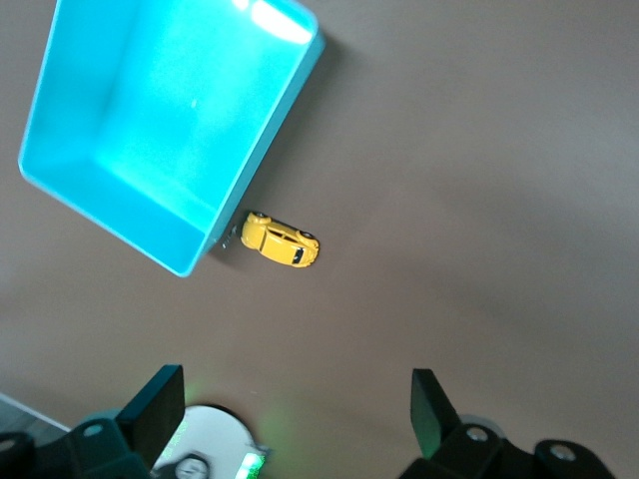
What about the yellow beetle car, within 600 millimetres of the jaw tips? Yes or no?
yes
